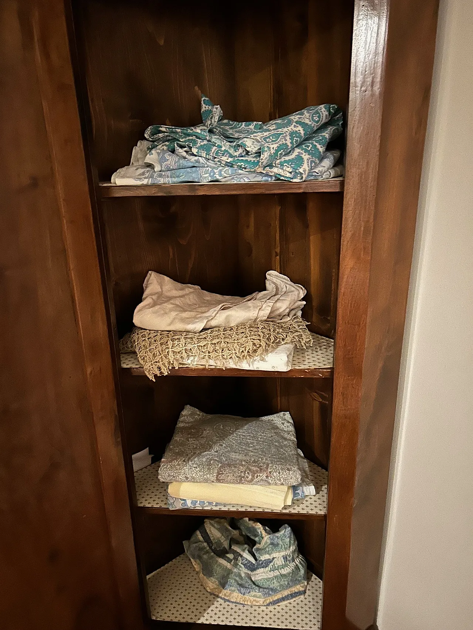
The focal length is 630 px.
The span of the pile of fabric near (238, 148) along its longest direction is 0.47 metres.
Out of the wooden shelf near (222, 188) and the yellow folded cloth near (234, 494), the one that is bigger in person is the wooden shelf.
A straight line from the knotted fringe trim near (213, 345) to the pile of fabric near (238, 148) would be 0.42 metres long.
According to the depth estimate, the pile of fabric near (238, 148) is 1.30 metres from the camera.
